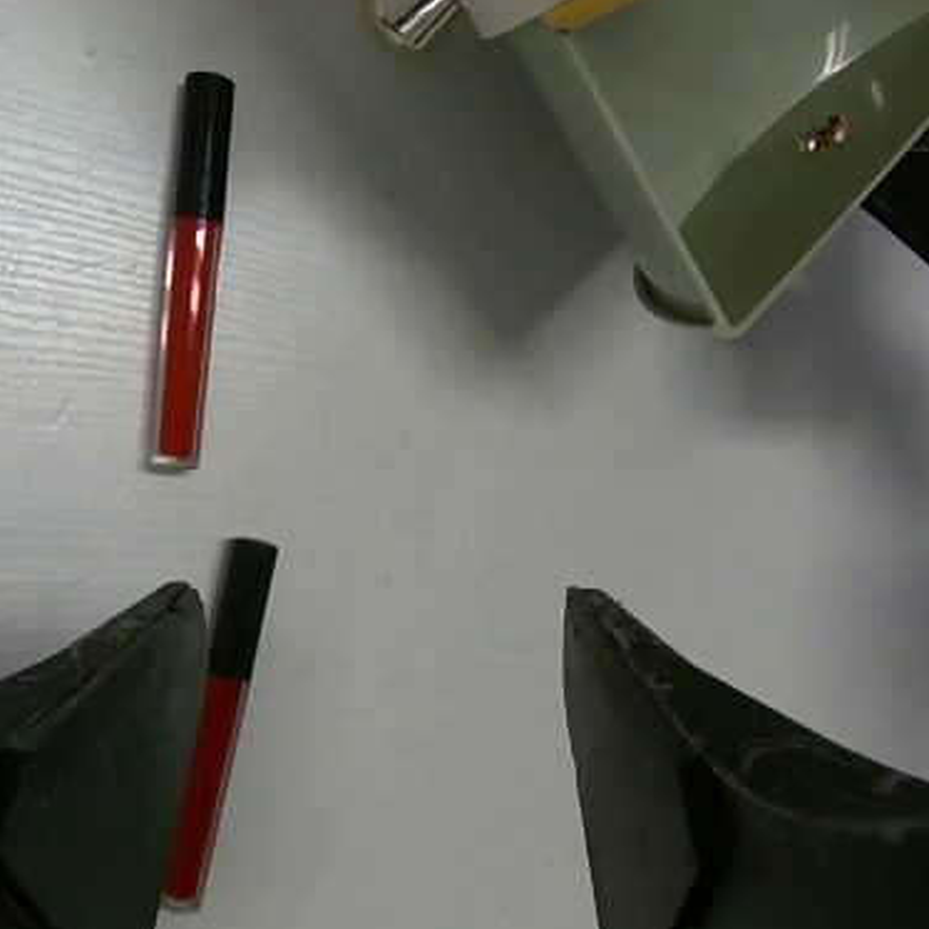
After a 40 centimeters push forward along its pointing axis, is the end effector still shy of the black cap seen at 212,93? -> no
Where is the black cap seen at 212,93 left-right relative to the gripper fingers, and how far? -> 4.9 centimeters to the left
